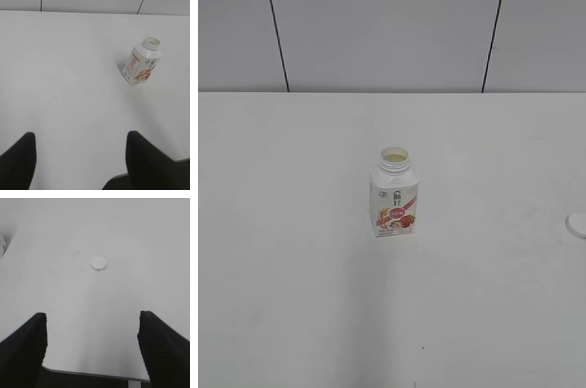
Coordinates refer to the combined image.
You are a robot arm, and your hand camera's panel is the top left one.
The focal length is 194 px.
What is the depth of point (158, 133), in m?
0.383
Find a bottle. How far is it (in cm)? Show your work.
Pixel: (142, 61)
Opposite edges: (128, 83), (155, 38)
Apparent size = √((155 - 128)² + (83 - 38)²) = 52 px
True size ≈ 11.4 cm
Distance from the camera = focal length · true size / apparent size = 194 · 11.4 / 52 = 42.5 cm
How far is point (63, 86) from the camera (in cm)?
43.4
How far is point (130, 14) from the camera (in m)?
0.688
